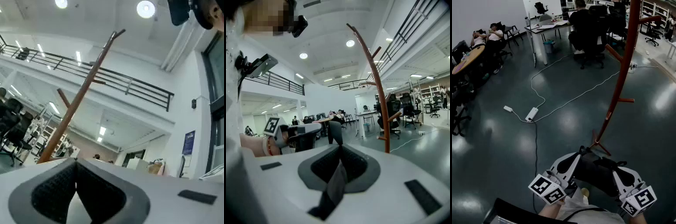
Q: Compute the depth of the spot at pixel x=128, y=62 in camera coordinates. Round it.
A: 4.8 meters
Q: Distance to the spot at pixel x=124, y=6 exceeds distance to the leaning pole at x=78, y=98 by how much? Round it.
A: 3.3 meters
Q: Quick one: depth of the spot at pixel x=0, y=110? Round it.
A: 1.1 meters
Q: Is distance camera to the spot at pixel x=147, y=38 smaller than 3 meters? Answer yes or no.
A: no
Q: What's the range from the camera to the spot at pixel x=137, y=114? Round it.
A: 3.5 meters
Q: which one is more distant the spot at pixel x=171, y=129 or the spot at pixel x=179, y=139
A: the spot at pixel x=171, y=129
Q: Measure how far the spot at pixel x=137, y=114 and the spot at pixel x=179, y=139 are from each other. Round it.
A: 1.3 meters
